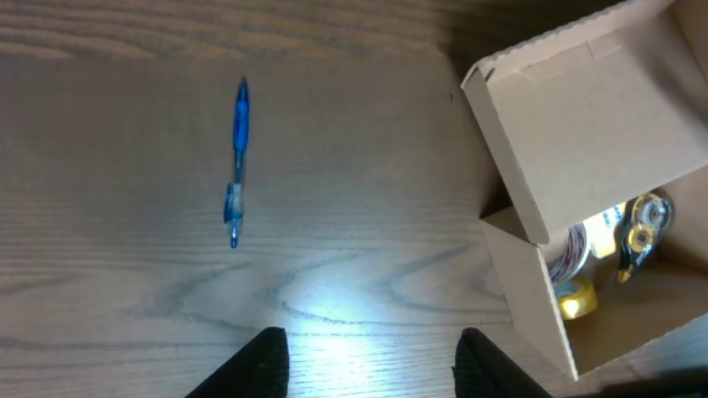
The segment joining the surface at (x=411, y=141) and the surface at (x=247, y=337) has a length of 24.3 centimetres.
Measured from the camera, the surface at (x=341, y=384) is 40.9 centimetres away.
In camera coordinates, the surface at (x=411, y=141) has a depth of 37.8 centimetres.
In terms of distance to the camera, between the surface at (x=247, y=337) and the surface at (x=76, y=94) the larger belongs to the surface at (x=247, y=337).
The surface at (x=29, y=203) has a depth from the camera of 34.0 centimetres.
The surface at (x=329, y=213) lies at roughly 37.8 centimetres from the camera.
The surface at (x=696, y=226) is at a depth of 37.6 centimetres.
